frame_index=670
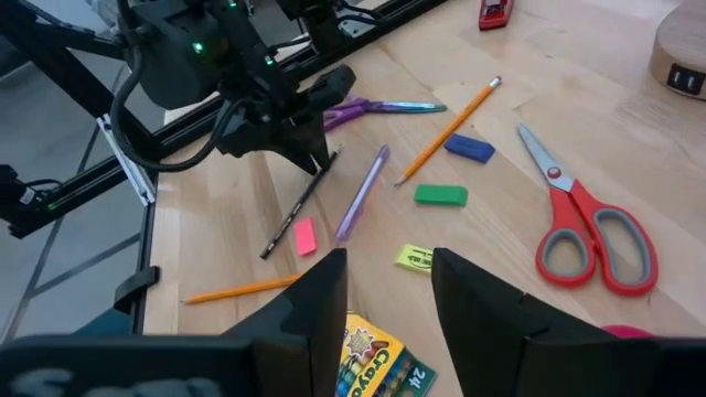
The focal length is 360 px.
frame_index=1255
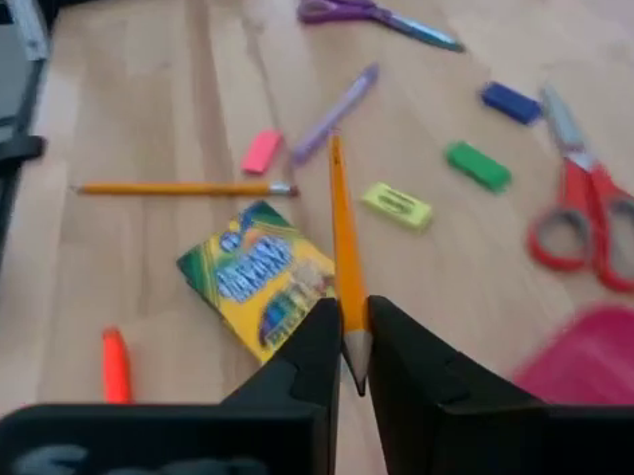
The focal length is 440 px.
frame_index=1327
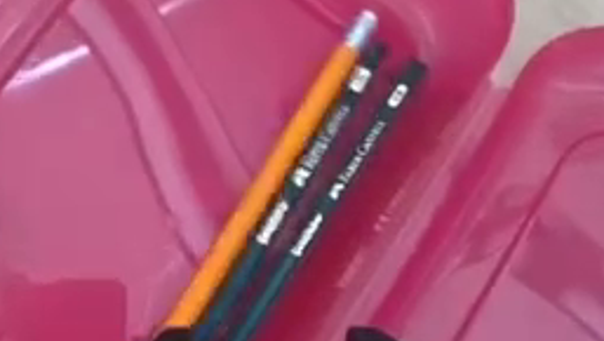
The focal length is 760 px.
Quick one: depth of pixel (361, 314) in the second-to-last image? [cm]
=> ~10.1 cm
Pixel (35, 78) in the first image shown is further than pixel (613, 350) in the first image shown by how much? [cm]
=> ~456.1 cm
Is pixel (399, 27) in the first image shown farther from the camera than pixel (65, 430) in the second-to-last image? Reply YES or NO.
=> YES
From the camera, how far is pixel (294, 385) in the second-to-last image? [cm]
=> ~6.3 cm
